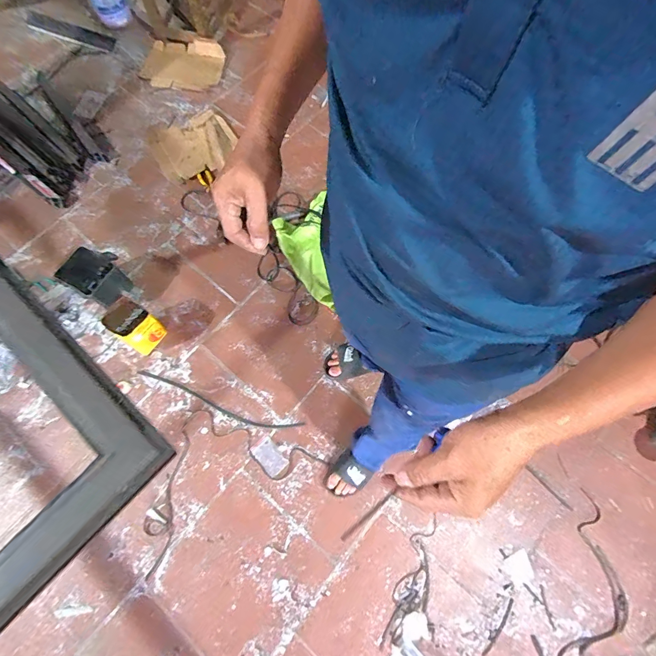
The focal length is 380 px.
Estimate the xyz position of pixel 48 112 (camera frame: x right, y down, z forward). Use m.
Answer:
(-1.200, -0.928, 1.620)

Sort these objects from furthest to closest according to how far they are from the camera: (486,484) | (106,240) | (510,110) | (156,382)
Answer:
(106,240) > (156,382) > (486,484) > (510,110)

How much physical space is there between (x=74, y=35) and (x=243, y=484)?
2221 millimetres

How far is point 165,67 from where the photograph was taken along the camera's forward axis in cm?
174.7

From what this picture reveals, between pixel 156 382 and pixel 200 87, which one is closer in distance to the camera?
pixel 156 382

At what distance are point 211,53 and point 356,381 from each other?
163.1 cm

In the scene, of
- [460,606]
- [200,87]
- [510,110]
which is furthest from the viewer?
[200,87]

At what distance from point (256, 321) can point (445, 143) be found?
3.812 ft

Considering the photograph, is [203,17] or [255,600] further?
[203,17]

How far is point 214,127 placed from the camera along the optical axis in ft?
5.271

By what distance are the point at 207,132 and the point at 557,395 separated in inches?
67.25

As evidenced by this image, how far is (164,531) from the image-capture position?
3.654ft

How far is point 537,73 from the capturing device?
0.167 meters

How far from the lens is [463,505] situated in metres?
0.327

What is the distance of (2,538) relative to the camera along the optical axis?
1121 mm

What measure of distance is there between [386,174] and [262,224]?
0.216 metres

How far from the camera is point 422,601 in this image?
106.1 cm

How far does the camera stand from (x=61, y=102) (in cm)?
163.2

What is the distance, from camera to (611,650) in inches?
40.38

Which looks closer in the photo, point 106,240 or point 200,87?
point 106,240

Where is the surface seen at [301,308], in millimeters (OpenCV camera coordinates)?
(-93, -69, 1348)

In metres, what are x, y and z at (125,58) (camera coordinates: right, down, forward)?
(-0.953, -1.269, 1.775)

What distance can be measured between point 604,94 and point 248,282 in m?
1.290
